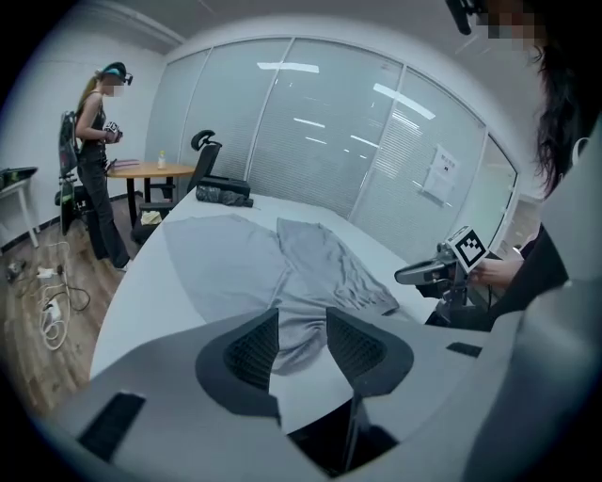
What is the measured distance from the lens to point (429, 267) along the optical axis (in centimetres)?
21.3

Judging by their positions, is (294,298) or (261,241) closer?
(294,298)

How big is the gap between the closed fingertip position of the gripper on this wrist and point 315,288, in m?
0.191

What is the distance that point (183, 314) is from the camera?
0.158 meters

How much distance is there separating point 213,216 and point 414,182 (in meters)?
1.495

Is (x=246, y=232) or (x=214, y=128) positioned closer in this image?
(x=246, y=232)

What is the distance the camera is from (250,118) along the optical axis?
3.437ft

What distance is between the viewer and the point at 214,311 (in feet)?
0.594

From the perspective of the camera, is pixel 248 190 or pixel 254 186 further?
pixel 254 186

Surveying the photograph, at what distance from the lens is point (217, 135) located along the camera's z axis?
114.3 centimetres

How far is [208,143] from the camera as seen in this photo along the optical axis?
0.794m

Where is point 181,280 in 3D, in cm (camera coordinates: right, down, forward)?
(-21.5, 7.1, 20.3)

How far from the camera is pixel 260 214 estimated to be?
599 millimetres

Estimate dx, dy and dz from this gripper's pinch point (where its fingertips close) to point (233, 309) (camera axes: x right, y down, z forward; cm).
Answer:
(-11.4, 5.4, 8.5)

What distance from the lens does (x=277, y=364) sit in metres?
0.148

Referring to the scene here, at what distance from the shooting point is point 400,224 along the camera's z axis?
47.17 inches

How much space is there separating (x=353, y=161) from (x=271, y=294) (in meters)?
1.229

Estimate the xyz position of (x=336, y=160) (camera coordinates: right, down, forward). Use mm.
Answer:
(290, -676, 1100)

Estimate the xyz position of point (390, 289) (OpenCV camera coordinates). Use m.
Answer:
(0.276, 0.155, 0.388)

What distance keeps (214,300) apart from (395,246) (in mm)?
1534

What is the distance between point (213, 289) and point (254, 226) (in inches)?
11.43

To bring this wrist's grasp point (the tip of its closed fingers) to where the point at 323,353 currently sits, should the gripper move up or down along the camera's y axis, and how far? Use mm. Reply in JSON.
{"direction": "down", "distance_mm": 117}

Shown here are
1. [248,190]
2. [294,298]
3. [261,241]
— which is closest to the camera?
[294,298]

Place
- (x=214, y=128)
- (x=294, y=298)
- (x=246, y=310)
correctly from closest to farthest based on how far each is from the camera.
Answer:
(x=246, y=310)
(x=294, y=298)
(x=214, y=128)

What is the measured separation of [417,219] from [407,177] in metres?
0.416

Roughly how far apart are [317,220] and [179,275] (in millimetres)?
657

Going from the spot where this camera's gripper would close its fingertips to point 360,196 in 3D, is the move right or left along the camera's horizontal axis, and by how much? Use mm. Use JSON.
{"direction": "right", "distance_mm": 510}
